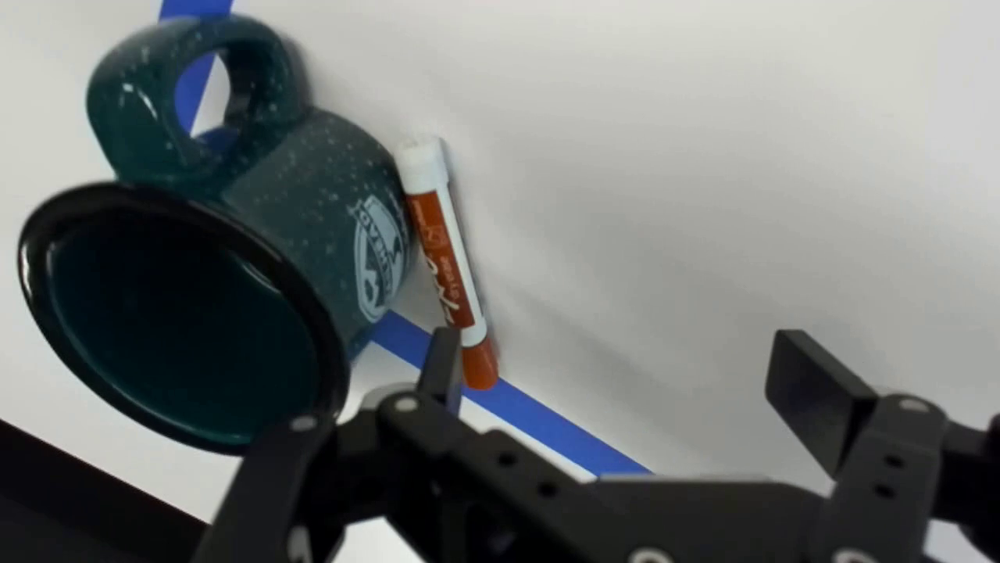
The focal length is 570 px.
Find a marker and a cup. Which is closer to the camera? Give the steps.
Marker: pixel (422, 166), depth ≈ 21.9 cm
Cup: pixel (213, 268), depth ≈ 24.7 cm
Comparison: 21.9 < 24.7
Closer to the camera: marker
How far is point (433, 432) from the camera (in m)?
0.106
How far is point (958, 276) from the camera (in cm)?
21.5
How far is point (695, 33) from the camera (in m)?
0.189
